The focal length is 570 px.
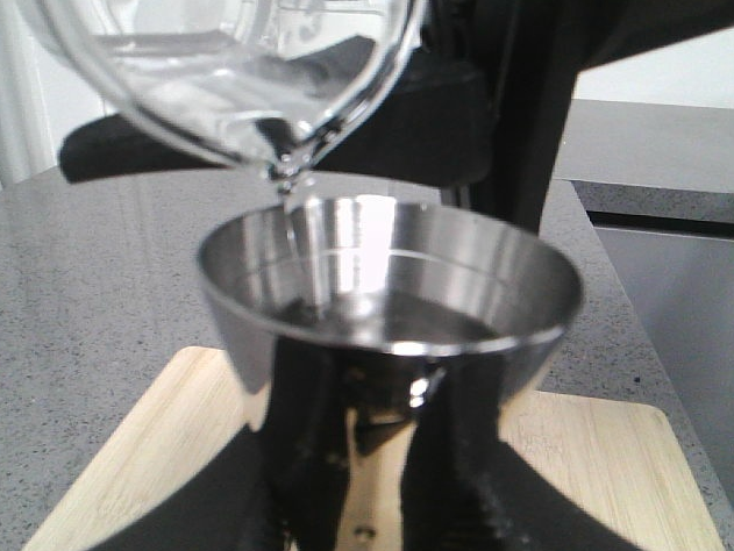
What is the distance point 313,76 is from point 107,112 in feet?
2.546

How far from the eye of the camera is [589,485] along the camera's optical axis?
26.7 centimetres

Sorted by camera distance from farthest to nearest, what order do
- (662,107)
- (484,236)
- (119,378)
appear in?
(662,107) > (119,378) > (484,236)

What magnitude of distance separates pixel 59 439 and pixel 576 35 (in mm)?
305

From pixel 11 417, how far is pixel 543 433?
0.280 meters

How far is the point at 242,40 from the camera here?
96 mm

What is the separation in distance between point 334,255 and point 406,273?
0.018 meters

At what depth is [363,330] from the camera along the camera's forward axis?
5.39 inches

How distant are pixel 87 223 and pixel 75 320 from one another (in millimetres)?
171

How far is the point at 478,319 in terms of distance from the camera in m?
0.128

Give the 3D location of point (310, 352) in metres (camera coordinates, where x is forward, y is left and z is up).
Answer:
(0.065, 0.006, -0.009)

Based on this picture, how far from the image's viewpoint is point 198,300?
16.81 inches

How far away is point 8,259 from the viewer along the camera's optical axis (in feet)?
1.534

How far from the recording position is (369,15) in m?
0.106

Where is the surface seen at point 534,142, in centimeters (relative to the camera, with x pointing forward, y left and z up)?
(11.5, -3.4, 2.7)

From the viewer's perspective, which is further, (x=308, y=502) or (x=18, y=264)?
(x=18, y=264)

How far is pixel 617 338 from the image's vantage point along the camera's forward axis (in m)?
0.406

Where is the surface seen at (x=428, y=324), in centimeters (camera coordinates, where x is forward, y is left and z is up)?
(13.6, -1.5, -1.2)

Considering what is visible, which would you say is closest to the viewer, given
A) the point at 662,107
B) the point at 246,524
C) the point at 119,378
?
the point at 246,524

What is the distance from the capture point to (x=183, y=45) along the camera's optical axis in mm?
97

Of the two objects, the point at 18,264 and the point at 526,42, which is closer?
the point at 526,42

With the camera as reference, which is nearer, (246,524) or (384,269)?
(246,524)

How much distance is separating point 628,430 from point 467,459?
259mm
